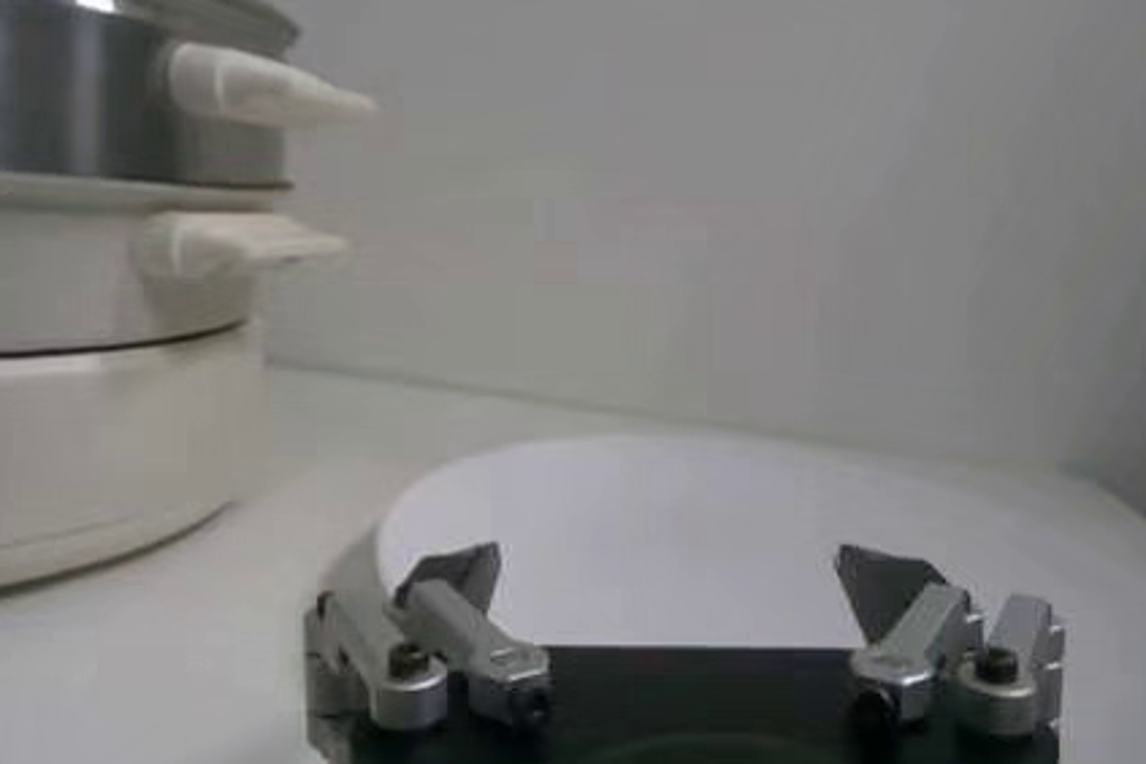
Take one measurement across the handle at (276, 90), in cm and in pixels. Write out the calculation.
Physical size ≈ 8.0 cm
Edges: (169, 75), (373, 105)
Size in the image = √((373 − 169)² + (105 − 75)²) = 206 px
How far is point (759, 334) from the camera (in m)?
0.667
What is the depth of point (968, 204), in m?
0.636
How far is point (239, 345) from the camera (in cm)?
38.5
